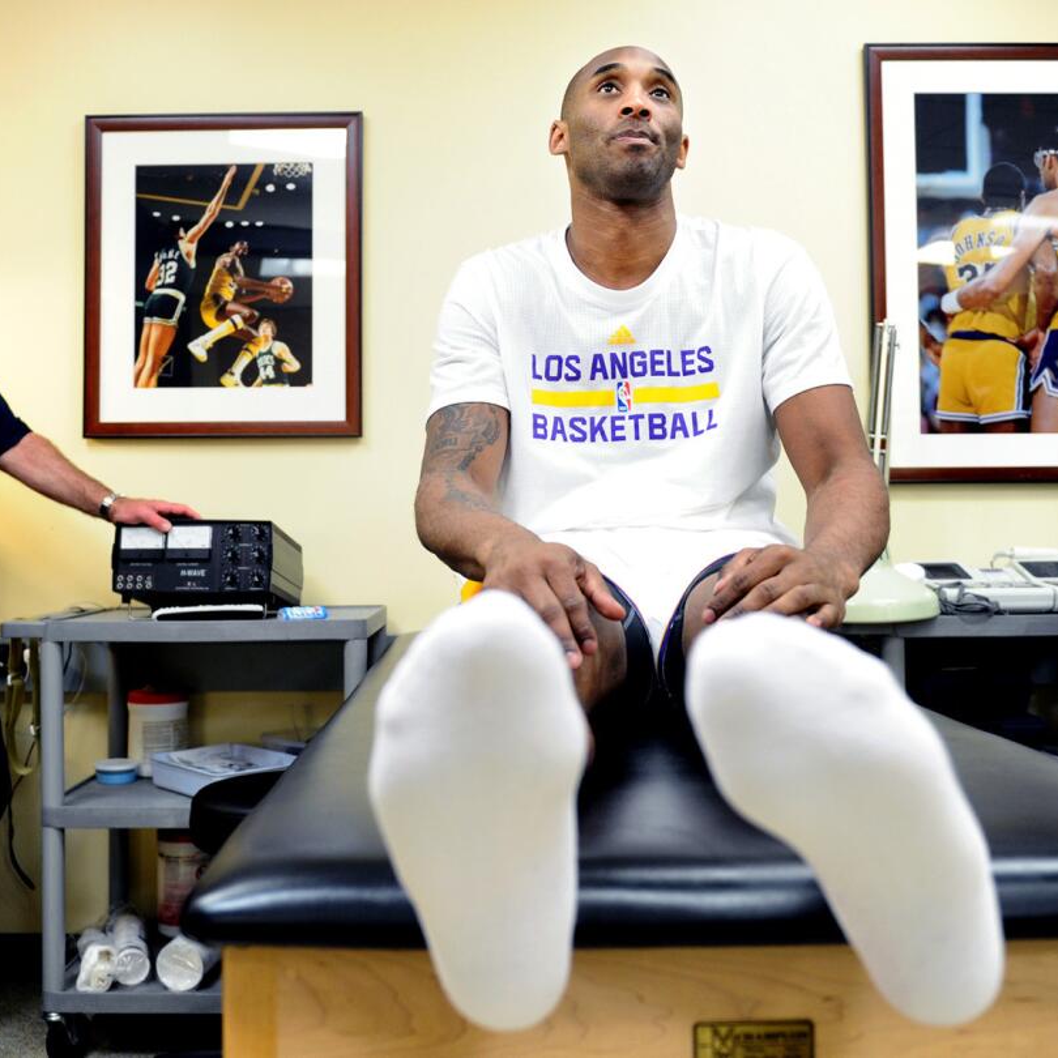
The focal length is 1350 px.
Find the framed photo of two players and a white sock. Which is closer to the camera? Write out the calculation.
Framed photo of two players: pixel (1031, 260), depth: about 288.7 cm
White sock: pixel (485, 802), depth: about 90.9 cm
Depths: 90.9 < 288.7
Closer to the camera: white sock
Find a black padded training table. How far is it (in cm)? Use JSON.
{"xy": [711, 922], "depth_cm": 105.0}
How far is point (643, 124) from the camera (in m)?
1.89
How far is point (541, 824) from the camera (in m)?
0.93
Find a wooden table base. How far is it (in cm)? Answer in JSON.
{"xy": [720, 986], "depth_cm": 109.3}
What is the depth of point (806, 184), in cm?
291.9
